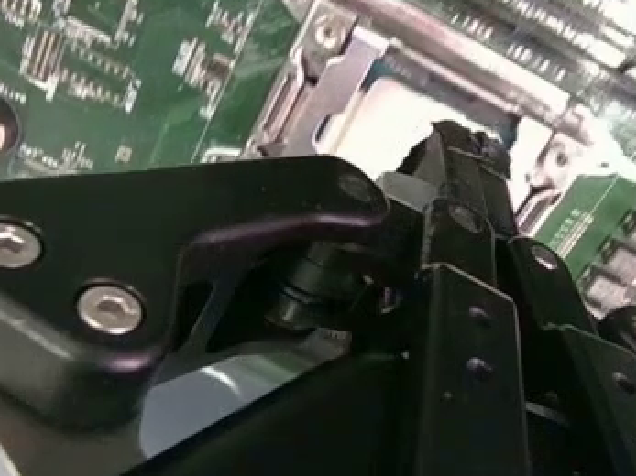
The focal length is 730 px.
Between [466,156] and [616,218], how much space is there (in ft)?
0.260

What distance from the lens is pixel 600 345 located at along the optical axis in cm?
9.6

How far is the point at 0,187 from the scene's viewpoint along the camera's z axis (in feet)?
0.263

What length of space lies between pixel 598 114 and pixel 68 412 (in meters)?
0.157

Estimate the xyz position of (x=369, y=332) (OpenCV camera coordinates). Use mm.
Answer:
(8, 14, 109)

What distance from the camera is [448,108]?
0.612ft

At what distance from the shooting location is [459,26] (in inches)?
7.11

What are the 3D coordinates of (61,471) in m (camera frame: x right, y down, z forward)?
(-0.023, 0.021, 0.068)

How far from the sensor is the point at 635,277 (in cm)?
20.4

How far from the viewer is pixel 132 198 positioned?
0.288 ft

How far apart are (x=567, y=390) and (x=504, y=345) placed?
0.012 metres

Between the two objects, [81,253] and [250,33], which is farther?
[250,33]

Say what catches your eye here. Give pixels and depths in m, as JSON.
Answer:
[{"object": "socket", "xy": [358, 70], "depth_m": 0.186}]

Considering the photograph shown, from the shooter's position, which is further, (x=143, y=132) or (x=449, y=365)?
(x=143, y=132)

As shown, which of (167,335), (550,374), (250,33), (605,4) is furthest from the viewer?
(250,33)

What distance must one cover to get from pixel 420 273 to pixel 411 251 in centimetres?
1.3

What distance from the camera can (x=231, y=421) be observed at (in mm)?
73

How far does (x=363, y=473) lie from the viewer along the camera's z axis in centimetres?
7.2
